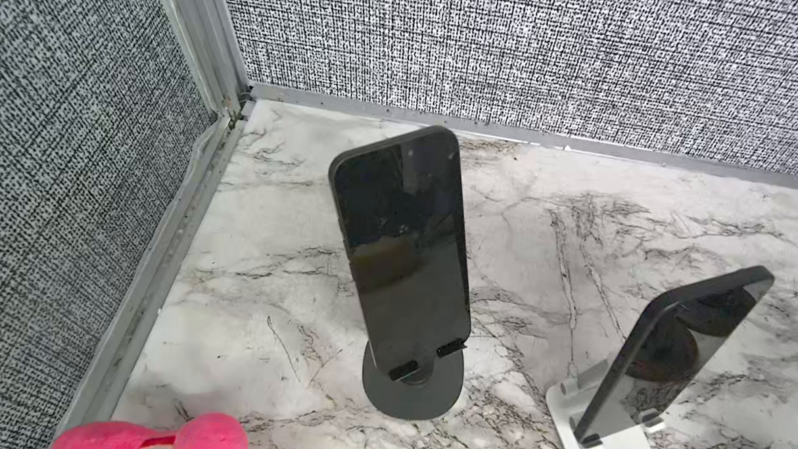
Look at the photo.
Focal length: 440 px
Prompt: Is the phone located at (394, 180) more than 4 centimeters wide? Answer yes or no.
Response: yes

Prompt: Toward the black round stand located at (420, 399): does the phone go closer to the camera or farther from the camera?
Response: farther

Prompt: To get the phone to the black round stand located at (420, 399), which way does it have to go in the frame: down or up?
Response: down

